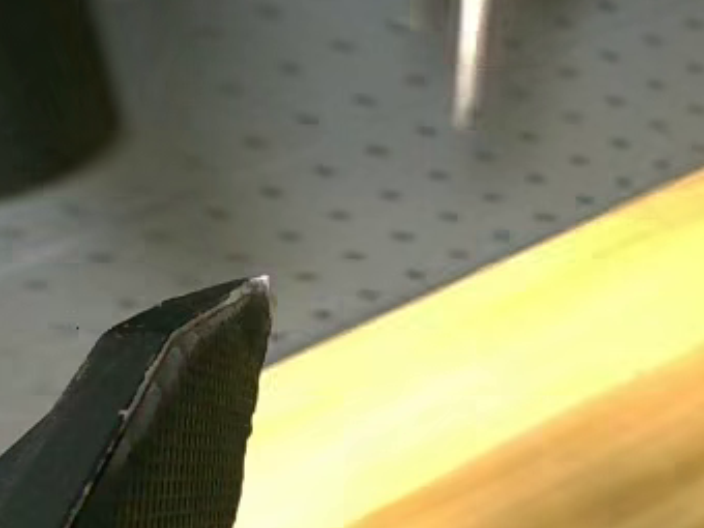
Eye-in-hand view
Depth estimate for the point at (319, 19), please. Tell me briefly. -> Depth: 32.4 centimeters.
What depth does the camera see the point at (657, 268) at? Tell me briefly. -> Close to 37.5 centimeters.
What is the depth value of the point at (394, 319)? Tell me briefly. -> About 40.2 centimeters from the camera.
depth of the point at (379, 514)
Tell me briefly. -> Its depth is about 31.9 centimeters.
